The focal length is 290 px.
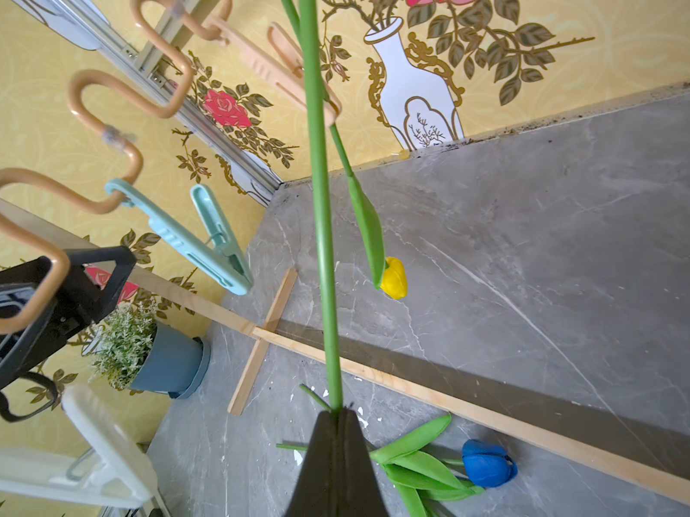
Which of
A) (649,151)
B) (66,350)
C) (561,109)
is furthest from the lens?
(66,350)

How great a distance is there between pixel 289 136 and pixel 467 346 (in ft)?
1.89

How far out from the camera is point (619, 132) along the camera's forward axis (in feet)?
1.22

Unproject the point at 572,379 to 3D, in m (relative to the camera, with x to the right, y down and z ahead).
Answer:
(0.215, 0.107, 0.285)

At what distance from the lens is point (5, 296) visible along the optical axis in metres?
0.15

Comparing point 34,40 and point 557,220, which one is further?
point 34,40

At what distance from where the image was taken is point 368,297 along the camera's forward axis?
475 mm

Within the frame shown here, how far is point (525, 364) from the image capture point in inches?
12.28

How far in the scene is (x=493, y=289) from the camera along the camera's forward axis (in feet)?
1.21

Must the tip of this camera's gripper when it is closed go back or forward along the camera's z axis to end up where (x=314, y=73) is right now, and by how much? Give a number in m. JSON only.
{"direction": "back", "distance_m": 0.019}

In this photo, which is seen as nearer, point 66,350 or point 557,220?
point 557,220

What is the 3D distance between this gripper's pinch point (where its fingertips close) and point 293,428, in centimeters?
39.8

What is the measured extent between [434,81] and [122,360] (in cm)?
74.1

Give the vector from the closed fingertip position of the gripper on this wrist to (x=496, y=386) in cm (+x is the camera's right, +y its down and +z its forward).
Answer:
(16.5, 7.6, 22.3)

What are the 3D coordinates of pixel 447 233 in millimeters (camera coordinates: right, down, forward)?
(153, -35, 445)

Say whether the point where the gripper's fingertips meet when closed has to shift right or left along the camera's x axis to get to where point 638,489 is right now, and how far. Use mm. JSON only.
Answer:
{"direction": "right", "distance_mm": 228}

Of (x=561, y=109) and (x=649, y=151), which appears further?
(x=561, y=109)

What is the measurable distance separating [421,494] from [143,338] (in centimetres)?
54.9

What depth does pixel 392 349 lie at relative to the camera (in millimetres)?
406

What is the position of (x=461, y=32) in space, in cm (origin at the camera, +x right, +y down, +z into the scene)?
(16.2, -29.6, 41.8)

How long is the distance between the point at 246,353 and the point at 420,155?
50.0cm

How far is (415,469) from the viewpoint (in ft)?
1.01

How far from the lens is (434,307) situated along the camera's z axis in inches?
15.74

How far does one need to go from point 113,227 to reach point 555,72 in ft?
2.79

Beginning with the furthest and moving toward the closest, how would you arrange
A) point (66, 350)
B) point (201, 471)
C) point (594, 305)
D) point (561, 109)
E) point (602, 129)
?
1. point (66, 350)
2. point (201, 471)
3. point (561, 109)
4. point (602, 129)
5. point (594, 305)

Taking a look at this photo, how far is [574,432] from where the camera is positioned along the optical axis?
267mm

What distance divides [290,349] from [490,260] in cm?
32.4
